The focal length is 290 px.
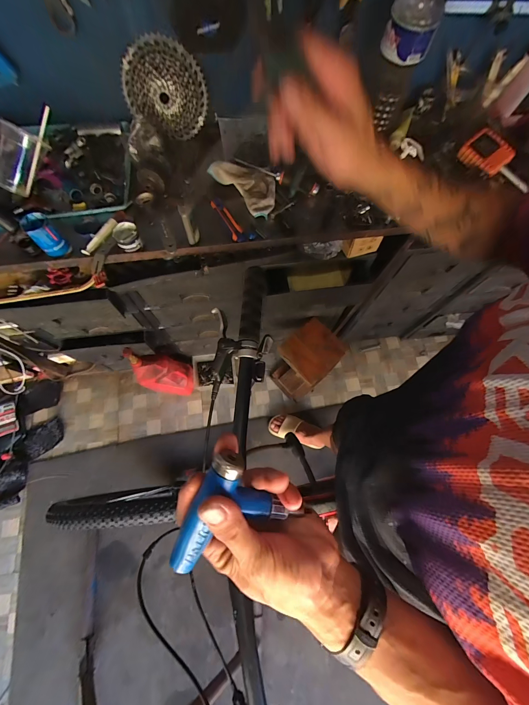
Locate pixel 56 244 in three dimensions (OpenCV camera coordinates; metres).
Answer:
(-0.437, -0.228, 0.613)

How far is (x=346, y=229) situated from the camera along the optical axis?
720mm

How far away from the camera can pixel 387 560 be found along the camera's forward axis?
0.37 metres

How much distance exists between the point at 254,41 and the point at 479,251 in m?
0.67

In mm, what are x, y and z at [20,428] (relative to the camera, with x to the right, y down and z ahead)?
(-1098, 341, 1310)

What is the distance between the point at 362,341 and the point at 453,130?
97.3cm

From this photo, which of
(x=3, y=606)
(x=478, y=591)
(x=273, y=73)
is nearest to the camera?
(x=478, y=591)

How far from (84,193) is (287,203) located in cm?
48.6

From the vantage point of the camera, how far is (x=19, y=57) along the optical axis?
62.6cm

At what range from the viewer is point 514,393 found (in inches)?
8.53

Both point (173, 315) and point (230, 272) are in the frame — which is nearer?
point (230, 272)

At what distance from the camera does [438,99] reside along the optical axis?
80.0 centimetres

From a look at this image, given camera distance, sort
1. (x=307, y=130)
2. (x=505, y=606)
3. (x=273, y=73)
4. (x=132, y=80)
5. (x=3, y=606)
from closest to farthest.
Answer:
1. (x=505, y=606)
2. (x=307, y=130)
3. (x=132, y=80)
4. (x=273, y=73)
5. (x=3, y=606)

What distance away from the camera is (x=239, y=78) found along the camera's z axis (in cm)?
74.6

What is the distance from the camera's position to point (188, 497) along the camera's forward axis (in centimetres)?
22.6

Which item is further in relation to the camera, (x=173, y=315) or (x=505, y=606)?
(x=173, y=315)

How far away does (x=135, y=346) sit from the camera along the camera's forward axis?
1.09 metres

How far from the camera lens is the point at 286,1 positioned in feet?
1.80

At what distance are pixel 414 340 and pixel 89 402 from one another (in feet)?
5.63

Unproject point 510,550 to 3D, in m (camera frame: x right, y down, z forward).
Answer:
(0.152, 0.123, 0.181)

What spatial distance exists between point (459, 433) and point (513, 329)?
10.3cm

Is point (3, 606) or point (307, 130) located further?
point (3, 606)

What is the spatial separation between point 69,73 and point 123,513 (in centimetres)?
98.9
